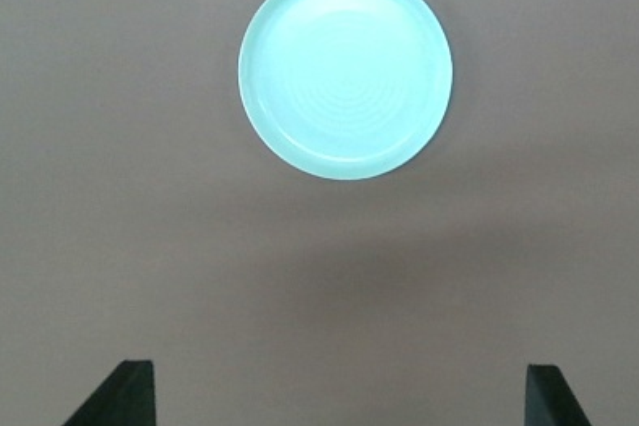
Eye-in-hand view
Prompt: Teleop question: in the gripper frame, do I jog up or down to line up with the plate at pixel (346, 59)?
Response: up

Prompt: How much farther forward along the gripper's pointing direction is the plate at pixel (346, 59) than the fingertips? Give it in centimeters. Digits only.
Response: 38

